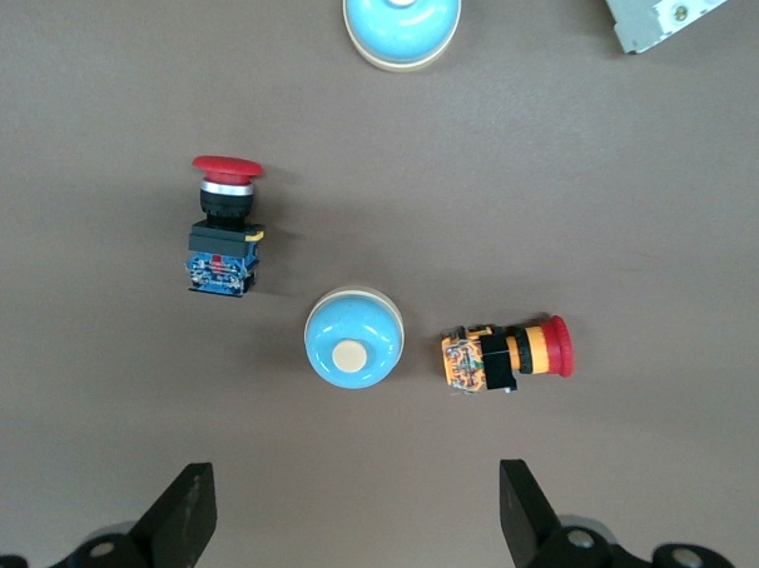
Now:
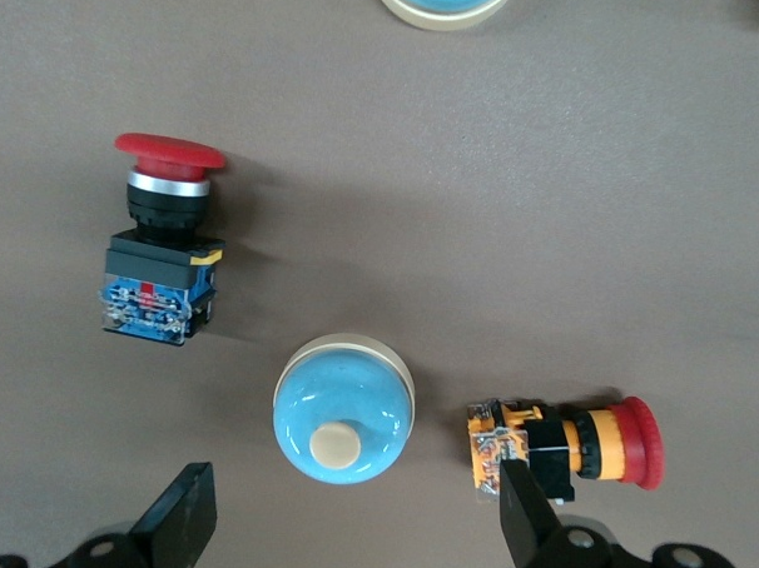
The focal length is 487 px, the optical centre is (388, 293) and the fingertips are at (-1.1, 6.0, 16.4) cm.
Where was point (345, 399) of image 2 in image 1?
[354, 326]
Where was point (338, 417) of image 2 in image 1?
[350, 337]
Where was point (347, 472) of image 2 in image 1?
[358, 374]
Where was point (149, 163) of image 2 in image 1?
[214, 174]
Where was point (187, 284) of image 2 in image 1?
[243, 254]
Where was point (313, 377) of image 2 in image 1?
[331, 314]
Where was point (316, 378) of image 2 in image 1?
[333, 315]
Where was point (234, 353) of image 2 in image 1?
[274, 304]
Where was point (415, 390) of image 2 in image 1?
[403, 320]
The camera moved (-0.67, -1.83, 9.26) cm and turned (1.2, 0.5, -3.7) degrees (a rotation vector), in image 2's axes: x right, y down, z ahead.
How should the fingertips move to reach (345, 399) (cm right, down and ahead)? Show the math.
Match in image 1: (354, 326)
Lens distortion: small
With the camera's turn undone = (354, 326) rotated by (-1.2, -0.5, 3.7) degrees = (347, 334)
Parallax in y = 334 - 399 = -65 px
Pixels from centre = 334 - 293 = 41 px
Depth = (focal length · move down - pixels from centre · move ahead) / parallax = (487 · (-1.83) - 41 · 9.26) / (-65) = (-891.21 - 379.66) / (-65) = -1270.87 / (-65) = 19.6 cm
Right of the camera = (x - centre x) · depth / focal length = (345 - 388) · 19.6 / 487 = -1.7 cm
Down from the camera = (y - centre y) · depth / focal length = (399 - 293) · 19.6 / 487 = 4.3 cm
From the fingertips = (right, down, depth) - fingertips = (-1.7, 4.3, 19.6) - (-1.1, 6.0, 16.4) = (-0.6, -1.7, 3.2) cm
Between the fingers? no
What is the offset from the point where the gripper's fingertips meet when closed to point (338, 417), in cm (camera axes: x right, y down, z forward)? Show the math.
Match in image 1: (350, 337)
Lens distortion: small
With the camera's turn undone = (350, 337) rotated by (-1.2, -0.5, 3.7) degrees = (343, 345)
Parallax in y = 345 - 417 = -72 px
Pixels from centre = 345 - 293 = 52 px
Depth = (focal length · move down - pixels from centre · move ahead) / parallax = (487 · (-1.83) - 52 · 9.26) / (-72) = (-891.21 - 481.52) / (-72) = -1372.73 / (-72) = 19.1 cm
Right of the camera = (x - centre x) · depth / focal length = (338 - 388) · 19.1 / 487 = -2.0 cm
Down from the camera = (y - centre y) · depth / focal length = (417 - 293) · 19.1 / 487 = 4.9 cm
From the fingertips = (right, down, depth) - fingertips = (-2.0, 4.9, 19.1) - (-1.1, 6.0, 16.4) = (-0.9, -1.1, 2.7) cm
Between the fingers? no
